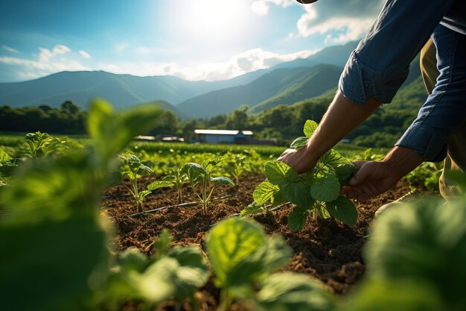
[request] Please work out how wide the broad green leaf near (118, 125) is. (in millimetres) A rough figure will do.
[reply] 49 mm
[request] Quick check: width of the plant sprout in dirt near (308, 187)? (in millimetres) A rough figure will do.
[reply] 263 mm
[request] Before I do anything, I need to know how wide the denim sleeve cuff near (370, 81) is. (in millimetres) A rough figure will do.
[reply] 144 mm
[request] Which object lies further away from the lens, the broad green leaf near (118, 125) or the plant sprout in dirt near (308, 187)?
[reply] the plant sprout in dirt
